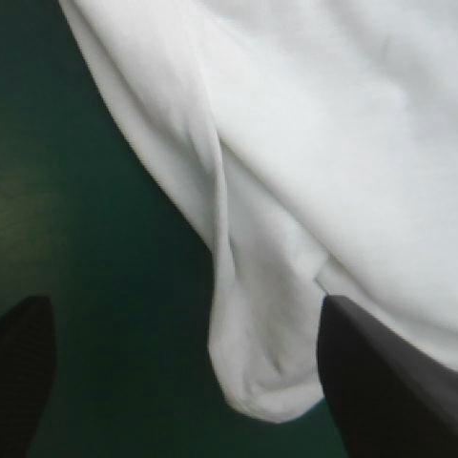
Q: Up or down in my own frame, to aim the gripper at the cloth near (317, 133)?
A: up
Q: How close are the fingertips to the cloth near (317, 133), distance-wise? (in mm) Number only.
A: 85
